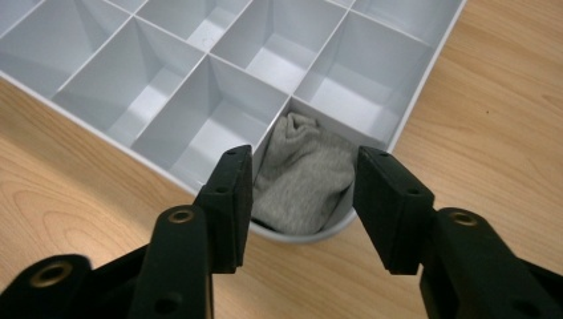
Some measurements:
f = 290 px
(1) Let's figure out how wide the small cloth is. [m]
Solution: 0.051
